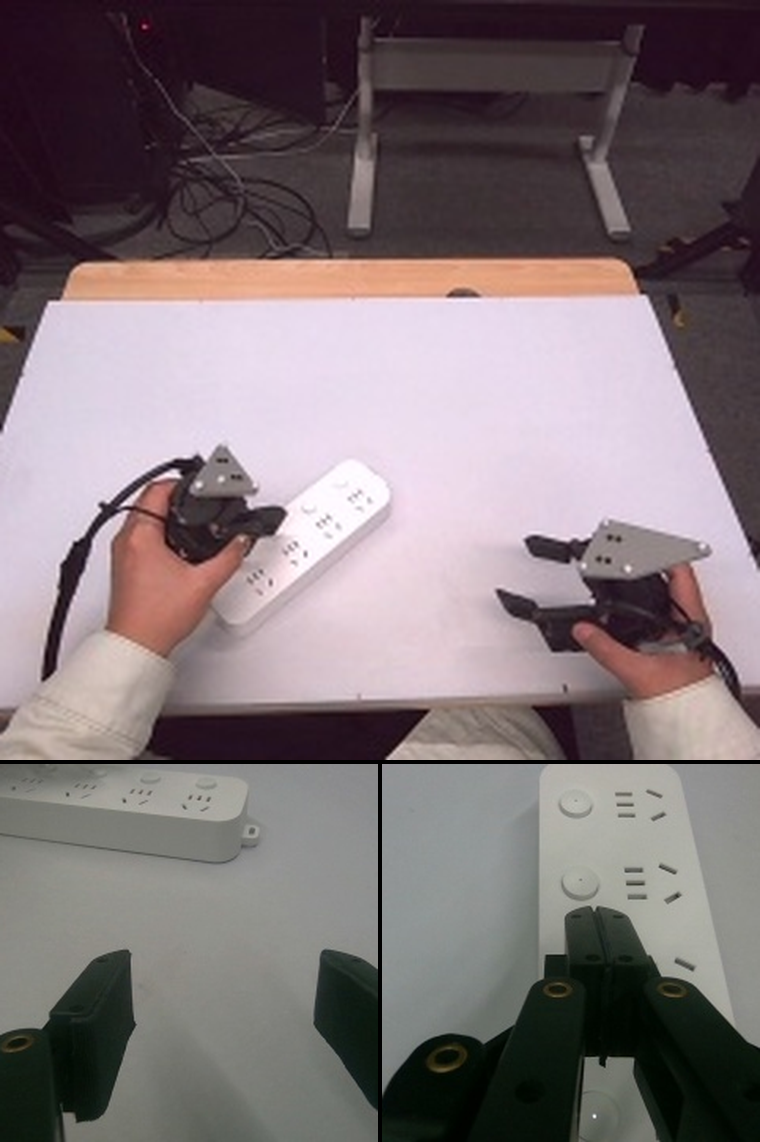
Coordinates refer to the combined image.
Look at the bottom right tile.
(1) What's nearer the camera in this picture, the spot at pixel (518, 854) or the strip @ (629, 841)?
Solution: strip @ (629, 841)
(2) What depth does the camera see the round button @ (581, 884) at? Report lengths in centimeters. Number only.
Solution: 13.8
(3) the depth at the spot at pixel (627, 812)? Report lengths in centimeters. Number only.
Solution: 15.6
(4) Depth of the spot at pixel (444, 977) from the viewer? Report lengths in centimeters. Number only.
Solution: 15.2
